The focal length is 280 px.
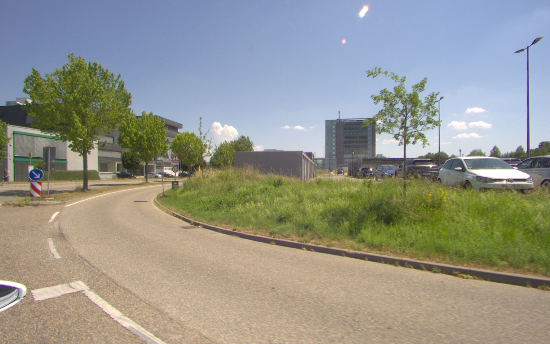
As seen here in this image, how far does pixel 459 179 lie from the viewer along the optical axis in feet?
32.1

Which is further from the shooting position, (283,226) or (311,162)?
(311,162)

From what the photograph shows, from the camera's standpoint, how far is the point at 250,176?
1803 cm

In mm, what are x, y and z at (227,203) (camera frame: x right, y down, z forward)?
(-1932, 995, 11303)

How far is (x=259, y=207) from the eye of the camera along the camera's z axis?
32.3 feet

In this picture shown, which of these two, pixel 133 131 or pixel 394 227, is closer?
pixel 394 227

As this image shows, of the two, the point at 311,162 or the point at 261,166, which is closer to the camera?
the point at 261,166

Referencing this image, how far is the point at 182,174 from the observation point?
71210mm

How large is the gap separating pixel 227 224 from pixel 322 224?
3.12 metres

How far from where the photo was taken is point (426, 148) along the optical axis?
813 cm

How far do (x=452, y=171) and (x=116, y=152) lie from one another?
8467 centimetres

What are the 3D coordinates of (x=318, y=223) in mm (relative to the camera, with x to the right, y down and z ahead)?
(1166, 1180, 7542)

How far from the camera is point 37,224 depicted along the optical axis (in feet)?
29.9

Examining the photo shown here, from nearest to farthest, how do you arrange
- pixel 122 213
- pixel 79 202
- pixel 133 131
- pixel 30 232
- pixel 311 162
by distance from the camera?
pixel 30 232 < pixel 122 213 < pixel 79 202 < pixel 133 131 < pixel 311 162

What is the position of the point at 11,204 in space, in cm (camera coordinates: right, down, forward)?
(-1264, 125, 1345)

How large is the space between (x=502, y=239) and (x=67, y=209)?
15623mm

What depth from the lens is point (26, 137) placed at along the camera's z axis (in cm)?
3746

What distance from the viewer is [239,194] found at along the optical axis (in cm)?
1194

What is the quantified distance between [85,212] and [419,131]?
1309 centimetres

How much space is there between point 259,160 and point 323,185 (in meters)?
10.9

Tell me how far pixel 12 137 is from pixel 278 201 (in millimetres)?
42493

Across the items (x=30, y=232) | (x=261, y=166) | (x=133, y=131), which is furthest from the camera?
(x=133, y=131)

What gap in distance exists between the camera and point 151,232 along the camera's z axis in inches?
325
